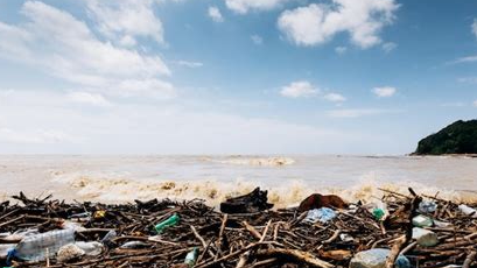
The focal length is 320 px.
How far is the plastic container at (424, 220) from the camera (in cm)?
445.9
